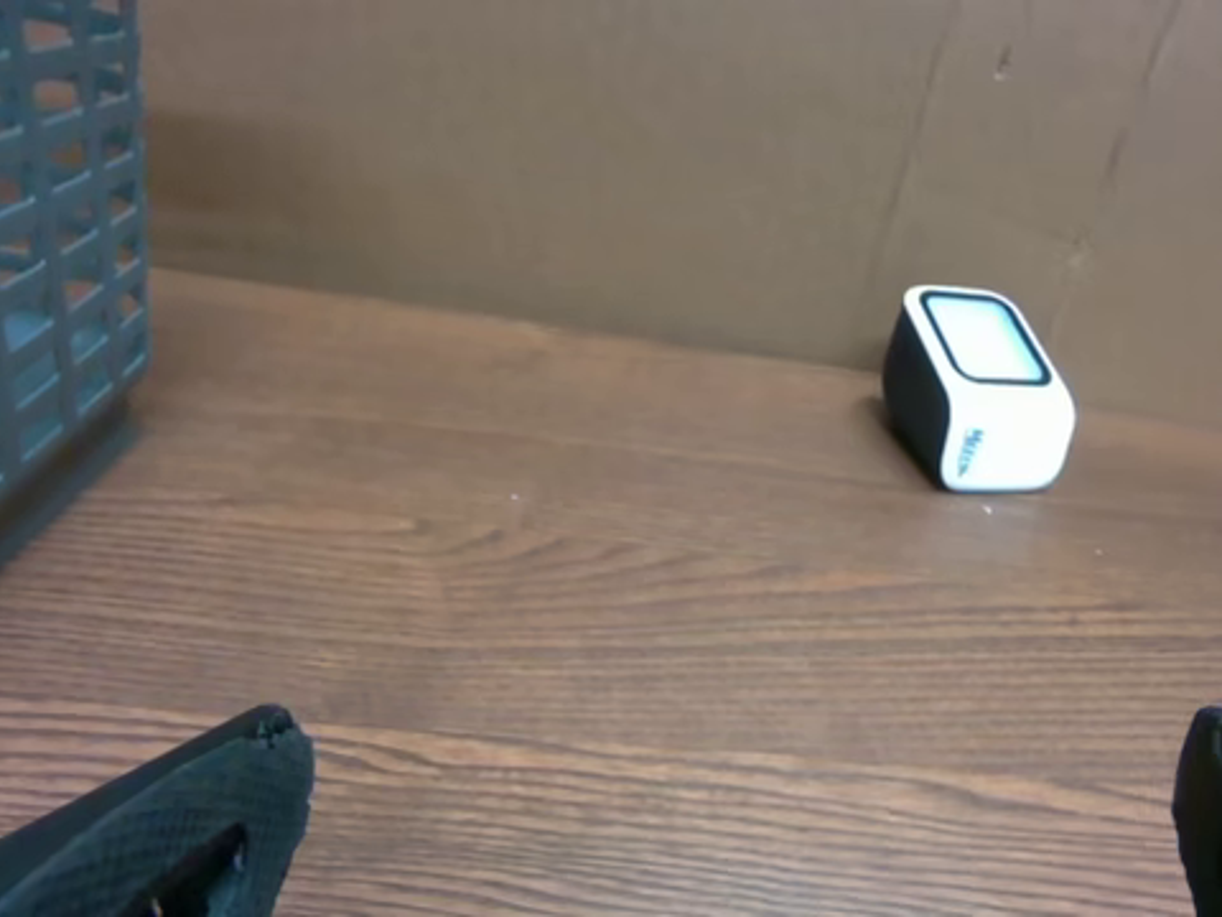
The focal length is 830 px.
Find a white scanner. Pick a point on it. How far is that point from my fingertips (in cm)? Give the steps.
Where the fingertips would meet: pixel (723, 753), depth ≈ 9.5 cm
White scanner: pixel (978, 385), depth ≈ 48.8 cm
Forward = object depth - fingertip depth = 48.8 - 9.5 = 39.3 cm
Right of the fingertips ≈ 14.6 cm
Down from the fingertips ≈ -7.8 cm
Straight-line distance = √(forward² + right² + down²) = √(39.3² + 14.6² + (-7.8)²) = 42.6 cm
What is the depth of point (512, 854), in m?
0.256
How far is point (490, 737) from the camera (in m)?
0.292
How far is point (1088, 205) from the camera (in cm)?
58.9
